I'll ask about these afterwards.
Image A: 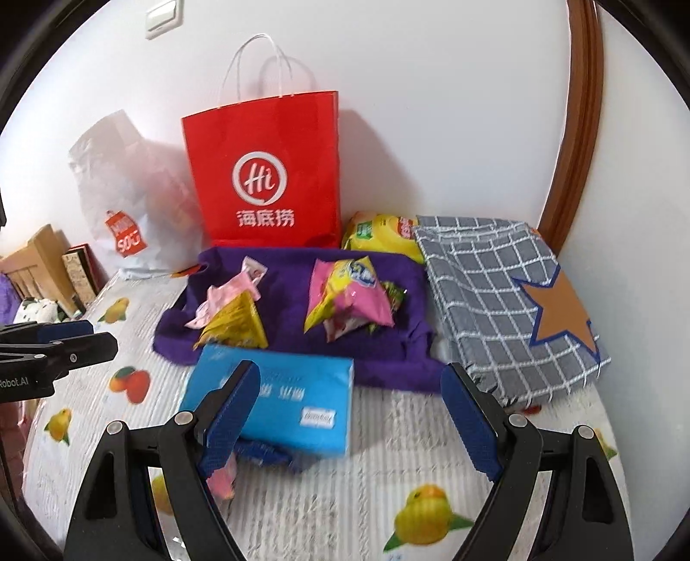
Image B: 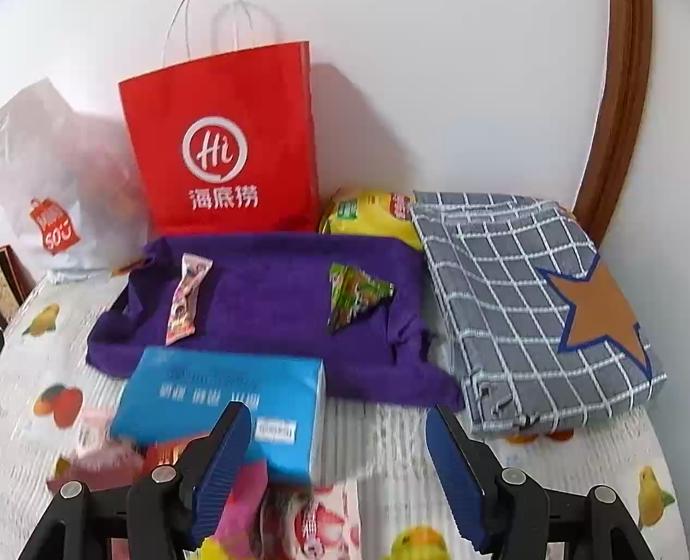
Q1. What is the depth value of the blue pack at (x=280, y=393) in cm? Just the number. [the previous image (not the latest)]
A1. 21

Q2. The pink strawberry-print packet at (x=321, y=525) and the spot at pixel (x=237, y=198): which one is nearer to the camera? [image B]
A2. pink strawberry-print packet at (x=321, y=525)

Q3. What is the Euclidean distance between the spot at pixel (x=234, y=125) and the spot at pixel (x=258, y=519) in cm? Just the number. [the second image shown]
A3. 37

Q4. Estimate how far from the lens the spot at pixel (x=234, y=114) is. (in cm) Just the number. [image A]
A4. 27

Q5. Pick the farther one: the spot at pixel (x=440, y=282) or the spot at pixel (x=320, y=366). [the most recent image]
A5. spot at pixel (x=440, y=282)

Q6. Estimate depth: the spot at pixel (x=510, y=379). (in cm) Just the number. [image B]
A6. 24

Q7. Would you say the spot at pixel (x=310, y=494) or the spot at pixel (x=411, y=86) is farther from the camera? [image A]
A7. spot at pixel (x=411, y=86)

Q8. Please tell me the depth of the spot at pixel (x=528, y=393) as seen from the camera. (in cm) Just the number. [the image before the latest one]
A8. 23

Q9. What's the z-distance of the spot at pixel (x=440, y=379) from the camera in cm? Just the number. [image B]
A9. 26

